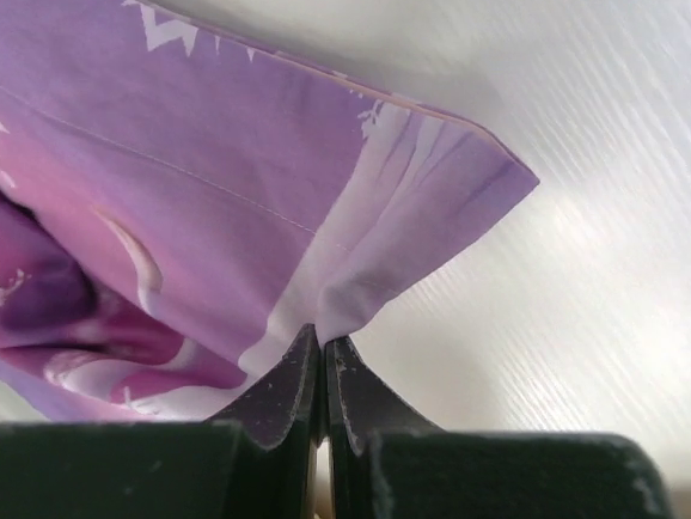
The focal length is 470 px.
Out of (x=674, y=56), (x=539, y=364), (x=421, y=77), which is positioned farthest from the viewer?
(x=539, y=364)

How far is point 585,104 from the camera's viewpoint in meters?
0.128

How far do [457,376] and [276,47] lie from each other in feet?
0.491

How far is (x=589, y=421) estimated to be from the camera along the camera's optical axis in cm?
19.4

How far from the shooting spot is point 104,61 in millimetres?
171

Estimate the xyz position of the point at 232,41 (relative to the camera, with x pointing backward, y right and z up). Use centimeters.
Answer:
(-15.4, -3.7, 7.2)

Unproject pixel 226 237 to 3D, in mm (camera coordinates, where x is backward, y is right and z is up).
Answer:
(-190, -48, 9)

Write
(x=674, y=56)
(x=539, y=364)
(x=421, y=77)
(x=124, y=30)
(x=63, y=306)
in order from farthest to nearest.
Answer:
1. (x=63, y=306)
2. (x=539, y=364)
3. (x=124, y=30)
4. (x=421, y=77)
5. (x=674, y=56)

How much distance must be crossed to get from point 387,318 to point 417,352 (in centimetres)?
2.1

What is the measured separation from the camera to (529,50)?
125mm

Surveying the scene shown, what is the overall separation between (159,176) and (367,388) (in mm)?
137

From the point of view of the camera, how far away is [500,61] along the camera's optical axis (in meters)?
0.129

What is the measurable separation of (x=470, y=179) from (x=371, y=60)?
0.154ft

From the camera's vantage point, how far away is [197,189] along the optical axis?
185mm

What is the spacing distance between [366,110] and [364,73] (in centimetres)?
1.1

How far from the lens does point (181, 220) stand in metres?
0.194

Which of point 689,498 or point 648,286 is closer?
point 648,286

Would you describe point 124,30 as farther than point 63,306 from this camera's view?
No

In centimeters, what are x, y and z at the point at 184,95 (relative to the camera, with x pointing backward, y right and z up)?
(-16.8, -5.8, 5.9)

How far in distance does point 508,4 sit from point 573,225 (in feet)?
0.224

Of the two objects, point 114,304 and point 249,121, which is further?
point 114,304

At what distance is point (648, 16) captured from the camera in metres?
0.112

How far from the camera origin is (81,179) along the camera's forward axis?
203mm
